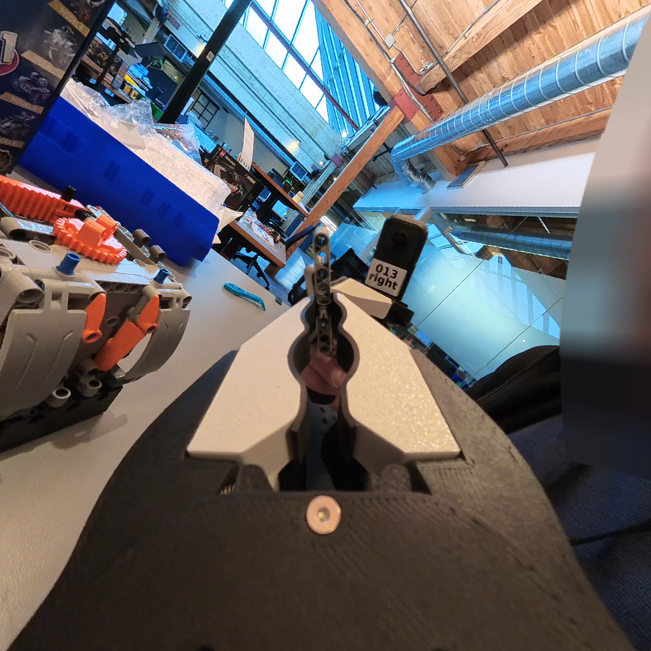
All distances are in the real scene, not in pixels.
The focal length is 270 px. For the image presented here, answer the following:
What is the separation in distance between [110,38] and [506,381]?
135.83 inches

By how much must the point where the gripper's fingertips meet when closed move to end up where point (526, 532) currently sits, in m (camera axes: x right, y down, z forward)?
(0.037, 0.054, -0.101)

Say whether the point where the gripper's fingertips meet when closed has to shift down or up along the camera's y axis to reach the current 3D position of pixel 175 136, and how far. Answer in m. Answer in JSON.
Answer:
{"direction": "up", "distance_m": 0.341}

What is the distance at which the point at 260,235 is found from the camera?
185.1cm

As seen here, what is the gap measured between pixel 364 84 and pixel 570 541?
218.15 inches

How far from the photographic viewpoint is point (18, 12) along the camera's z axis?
0.697ft

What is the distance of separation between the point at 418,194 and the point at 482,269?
2576mm

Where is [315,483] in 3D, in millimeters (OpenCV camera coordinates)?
(-9, 146, 253)

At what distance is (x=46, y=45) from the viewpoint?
9.63 inches

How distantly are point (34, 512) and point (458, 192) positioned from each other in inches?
175.51

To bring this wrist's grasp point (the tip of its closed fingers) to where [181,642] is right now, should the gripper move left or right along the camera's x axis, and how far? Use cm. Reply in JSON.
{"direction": "left", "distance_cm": 1.9}

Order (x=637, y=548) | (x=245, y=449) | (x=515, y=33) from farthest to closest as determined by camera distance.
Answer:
(x=515, y=33), (x=637, y=548), (x=245, y=449)

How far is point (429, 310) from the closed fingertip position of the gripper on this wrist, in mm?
3072

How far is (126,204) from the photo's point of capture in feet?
1.258

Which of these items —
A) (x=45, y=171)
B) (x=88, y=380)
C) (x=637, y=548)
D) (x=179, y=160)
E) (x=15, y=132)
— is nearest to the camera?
(x=88, y=380)

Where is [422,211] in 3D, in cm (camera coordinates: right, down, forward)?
(148.4, -174.2, 415.8)

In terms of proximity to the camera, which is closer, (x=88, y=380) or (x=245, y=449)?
(x=245, y=449)

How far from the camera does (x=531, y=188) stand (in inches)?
104.57

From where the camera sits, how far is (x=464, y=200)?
345.7 cm

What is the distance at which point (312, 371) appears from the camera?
0.848ft

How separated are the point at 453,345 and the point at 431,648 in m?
2.725

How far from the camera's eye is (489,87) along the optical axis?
121.34 inches

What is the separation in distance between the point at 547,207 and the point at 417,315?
1.643 meters

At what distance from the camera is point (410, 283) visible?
13.147ft

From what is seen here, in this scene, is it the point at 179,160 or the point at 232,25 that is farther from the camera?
the point at 232,25

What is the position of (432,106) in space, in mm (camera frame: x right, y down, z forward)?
(1392, -2843, 3553)

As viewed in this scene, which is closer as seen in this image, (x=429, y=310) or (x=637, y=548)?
(x=637, y=548)
